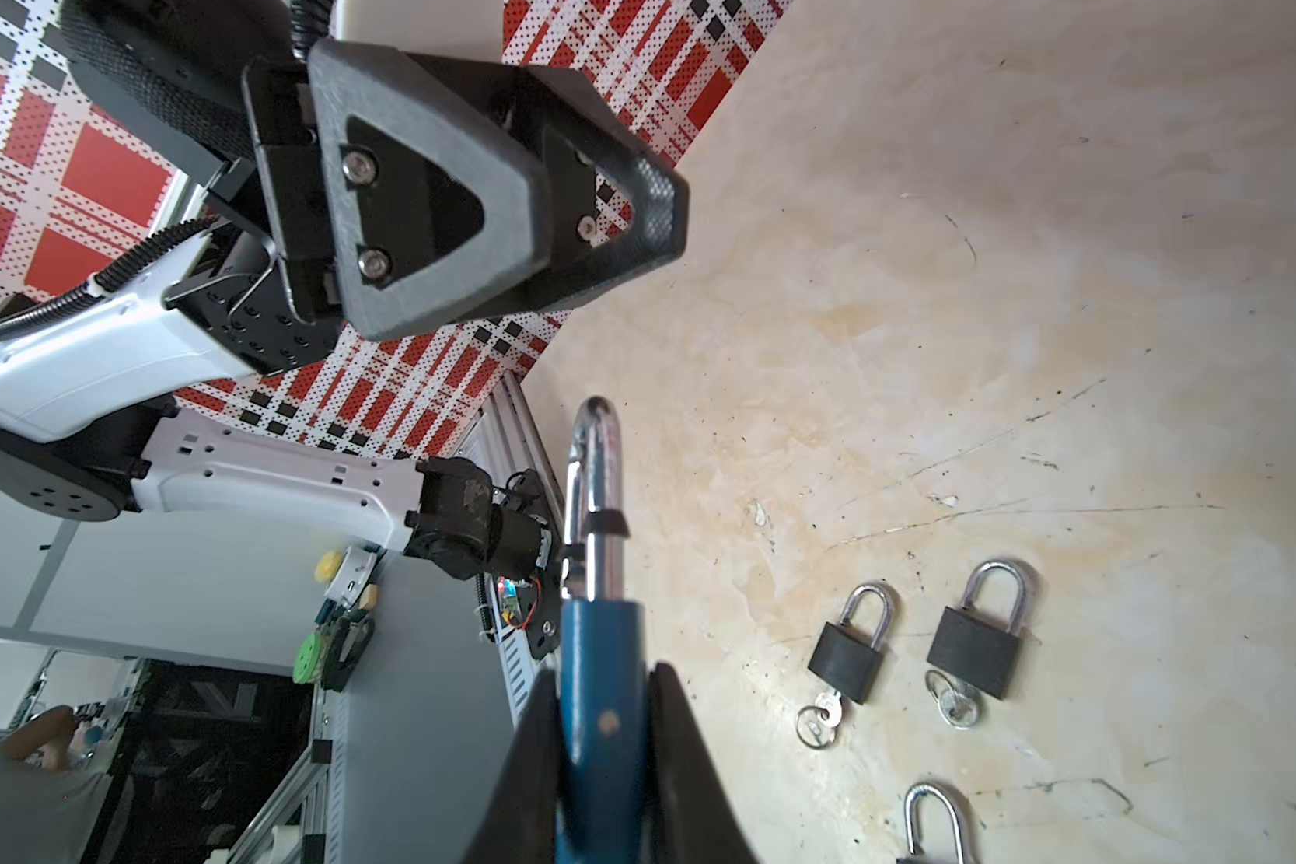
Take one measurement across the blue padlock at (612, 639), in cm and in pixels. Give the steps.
True size ≈ 1.2 cm
Edge pixels: (561, 639), (645, 640)
Apparent size = √((645 - 561)² + (640 - 639)²) = 84 px
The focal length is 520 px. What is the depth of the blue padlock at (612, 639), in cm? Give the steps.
Distance = focal length · true size / apparent size = 520 · 1.2 / 84 = 7.4 cm
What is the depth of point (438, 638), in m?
0.636
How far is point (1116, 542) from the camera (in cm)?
23.6
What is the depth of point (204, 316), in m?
0.248
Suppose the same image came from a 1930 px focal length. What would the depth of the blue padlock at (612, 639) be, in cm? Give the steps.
Distance = focal length · true size / apparent size = 1930 · 1.2 / 84 = 27.6 cm
